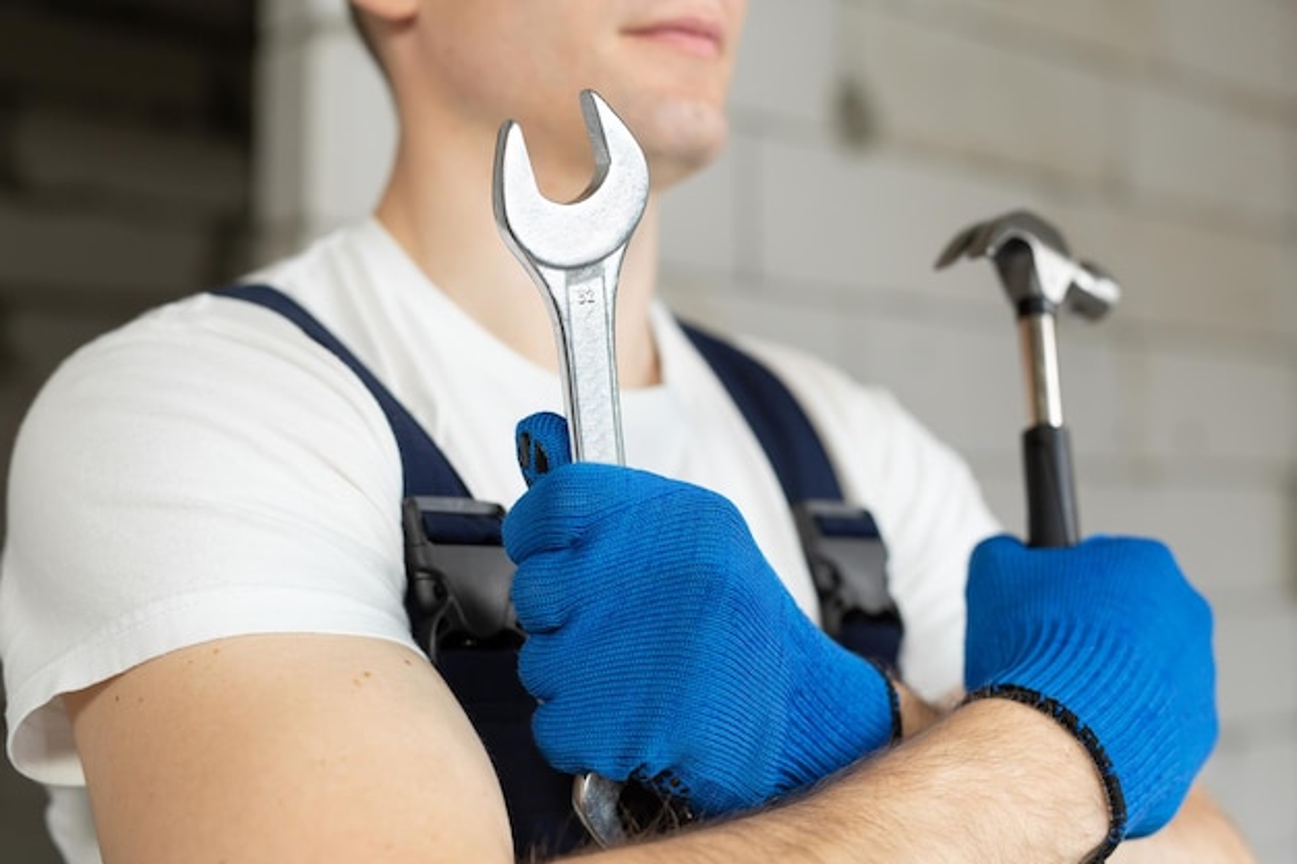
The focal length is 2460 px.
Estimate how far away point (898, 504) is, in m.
1.347
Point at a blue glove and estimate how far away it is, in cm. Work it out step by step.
Pixel: (674, 639)
Edges: (521, 456), (823, 775)
Apparent size = sqrt((823 - 521)^2 + (775 - 456)^2) = 439 px
Real size ≈ 17.5 cm
Distance from the camera = focal length * real size / apparent size = 2460 * 17.5 / 439 = 98.1 cm
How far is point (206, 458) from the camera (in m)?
1.024
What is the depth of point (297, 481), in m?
1.035
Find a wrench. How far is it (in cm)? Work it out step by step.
Pixel: (581, 313)
Edges: (581, 96), (606, 842)
Apparent size = sqrt((606 - 581)^2 + (842 - 96)^2) = 746 px
Real size ≈ 29.7 cm
Distance from the camera = focal length * real size / apparent size = 2460 * 29.7 / 746 = 97.9 cm
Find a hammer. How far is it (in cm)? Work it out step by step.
Pixel: (1036, 311)
Edges: (1024, 212), (1061, 543)
Apparent size = sqrt((1061 - 1024)^2 + (543 - 212)^2) = 333 px
Real size ≈ 16.2 cm
Distance from the camera = focal length * real size / apparent size = 2460 * 16.2 / 333 = 119.7 cm
